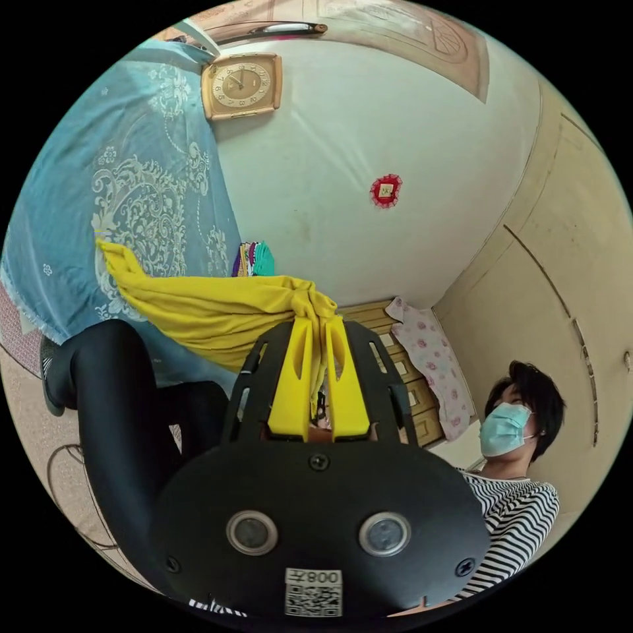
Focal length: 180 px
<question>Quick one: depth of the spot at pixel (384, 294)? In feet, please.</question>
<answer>around 8.0 ft</answer>
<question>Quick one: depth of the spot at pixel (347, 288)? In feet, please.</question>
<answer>around 7.0 ft</answer>
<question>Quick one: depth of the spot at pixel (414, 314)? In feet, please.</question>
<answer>around 8.0 ft</answer>
